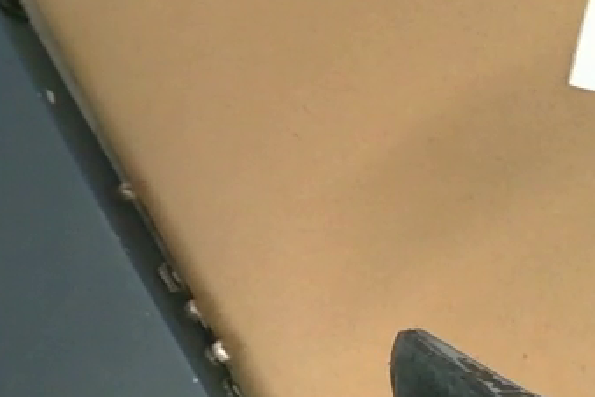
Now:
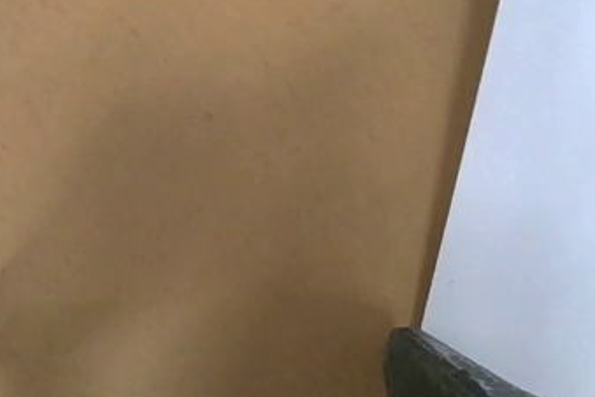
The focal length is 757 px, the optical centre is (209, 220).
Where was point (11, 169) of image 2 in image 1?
out of view
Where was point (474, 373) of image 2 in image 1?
on the gripper
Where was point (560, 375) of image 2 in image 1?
out of view
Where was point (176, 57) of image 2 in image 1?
out of view
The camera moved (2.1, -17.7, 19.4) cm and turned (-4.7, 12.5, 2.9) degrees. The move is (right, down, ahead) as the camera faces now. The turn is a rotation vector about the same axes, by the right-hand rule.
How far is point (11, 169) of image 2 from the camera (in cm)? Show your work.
In image 1: out of view, so can't triangulate
Depth by eye ≈ 15.9 cm
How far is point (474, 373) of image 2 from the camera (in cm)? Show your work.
In image 1: it moves with the camera, so can't triangulate
Depth by eye ≈ 11.6 cm
